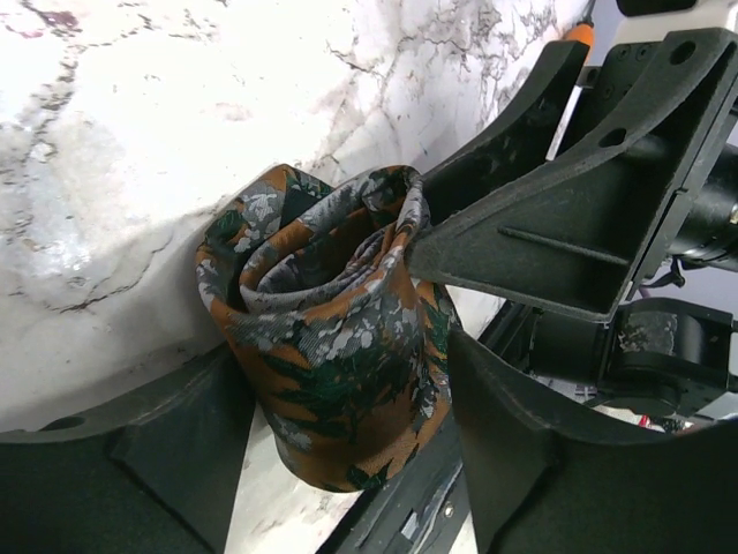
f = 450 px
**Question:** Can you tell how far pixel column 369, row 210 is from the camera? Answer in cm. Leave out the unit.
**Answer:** 16.0

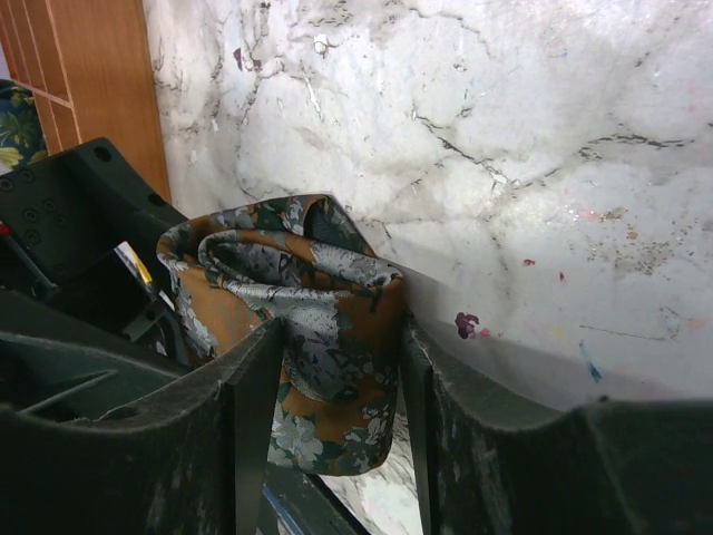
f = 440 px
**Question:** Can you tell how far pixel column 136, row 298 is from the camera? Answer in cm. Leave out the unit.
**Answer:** 23.4

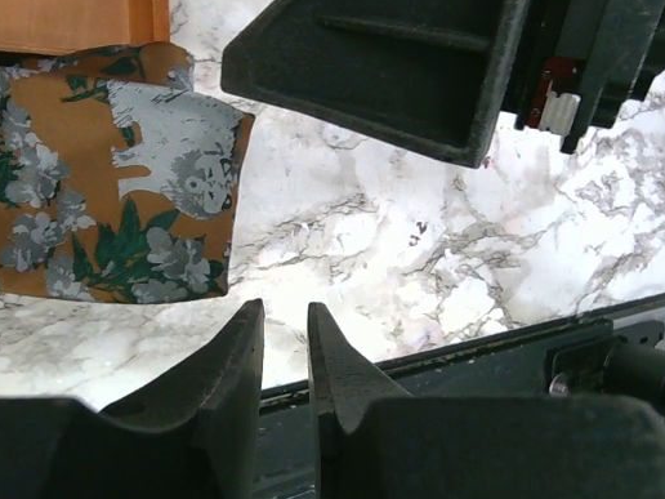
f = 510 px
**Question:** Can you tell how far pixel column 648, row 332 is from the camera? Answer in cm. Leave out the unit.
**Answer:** 55.6

